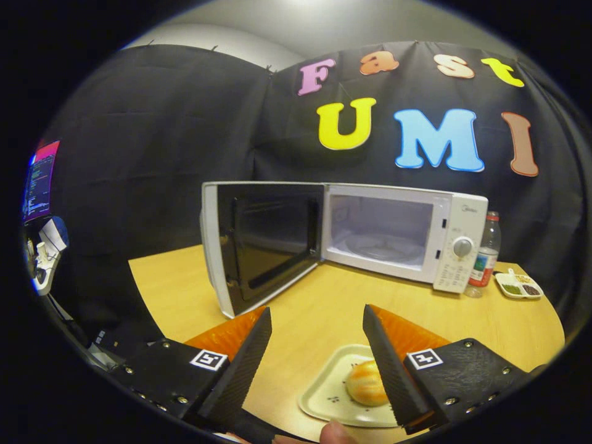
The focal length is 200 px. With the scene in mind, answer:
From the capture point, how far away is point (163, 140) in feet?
2.402

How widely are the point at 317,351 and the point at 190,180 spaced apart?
0.984m

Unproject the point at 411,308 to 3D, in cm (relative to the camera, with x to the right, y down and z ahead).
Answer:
(21.7, 19.1, 30.6)

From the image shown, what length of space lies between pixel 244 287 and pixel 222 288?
43 mm

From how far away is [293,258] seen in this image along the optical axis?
424 mm

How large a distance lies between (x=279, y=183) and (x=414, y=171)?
22.38 inches

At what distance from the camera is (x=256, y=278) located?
1.048 feet

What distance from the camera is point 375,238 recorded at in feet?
1.927

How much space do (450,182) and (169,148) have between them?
1199 mm

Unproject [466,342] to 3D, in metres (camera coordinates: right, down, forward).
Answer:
(0.077, 0.064, 0.050)

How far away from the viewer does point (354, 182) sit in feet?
2.648

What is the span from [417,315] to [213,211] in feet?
1.265

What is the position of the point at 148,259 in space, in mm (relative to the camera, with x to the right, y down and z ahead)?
(-497, 132, 531)

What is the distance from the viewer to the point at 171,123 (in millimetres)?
734

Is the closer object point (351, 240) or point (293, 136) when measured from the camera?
point (351, 240)

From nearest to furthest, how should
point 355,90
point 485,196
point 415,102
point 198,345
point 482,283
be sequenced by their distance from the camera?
1. point 198,345
2. point 482,283
3. point 485,196
4. point 415,102
5. point 355,90

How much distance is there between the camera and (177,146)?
80.1 cm

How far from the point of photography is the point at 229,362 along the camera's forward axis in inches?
2.55

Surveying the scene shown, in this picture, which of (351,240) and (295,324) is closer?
(295,324)

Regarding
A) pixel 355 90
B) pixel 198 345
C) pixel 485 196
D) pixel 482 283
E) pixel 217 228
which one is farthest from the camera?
pixel 355 90

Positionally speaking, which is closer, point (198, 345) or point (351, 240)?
point (198, 345)

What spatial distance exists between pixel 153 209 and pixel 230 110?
0.745 meters

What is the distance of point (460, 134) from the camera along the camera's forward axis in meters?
0.471
